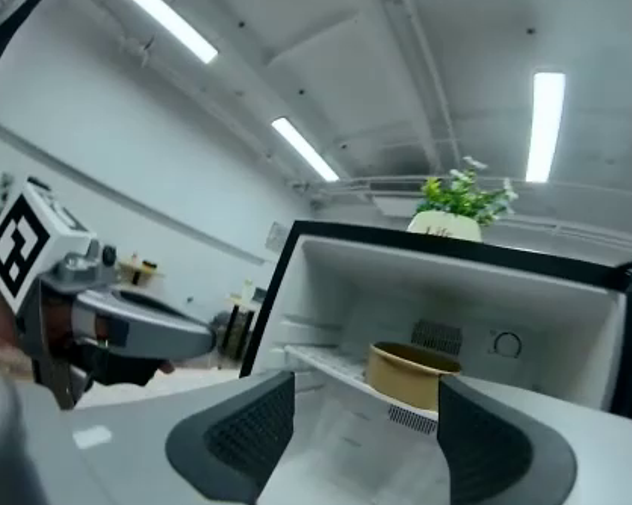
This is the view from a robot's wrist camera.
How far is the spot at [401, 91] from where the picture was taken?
Its depth is about 2077mm.

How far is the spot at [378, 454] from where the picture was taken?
Its depth is about 324mm.

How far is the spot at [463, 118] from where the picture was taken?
Its depth is about 2238mm.

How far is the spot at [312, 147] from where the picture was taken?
Its depth is about 2944mm.

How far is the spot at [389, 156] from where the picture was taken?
Its depth is about 3362mm.

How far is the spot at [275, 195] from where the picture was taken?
Its depth is about 4519mm.

